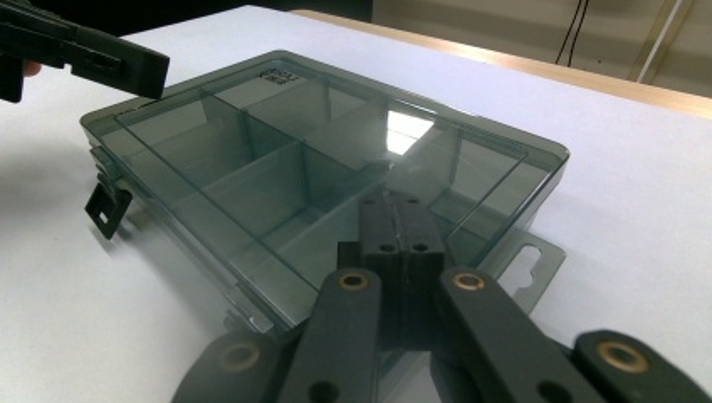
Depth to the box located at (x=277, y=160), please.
That's 164 mm.
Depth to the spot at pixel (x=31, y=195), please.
That's 208 mm.
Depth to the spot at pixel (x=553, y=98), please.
That's 289 mm.
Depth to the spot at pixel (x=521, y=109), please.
That's 275 mm.
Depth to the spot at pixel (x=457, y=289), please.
That's 65 mm.
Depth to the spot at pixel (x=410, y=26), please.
That's 1549 mm.
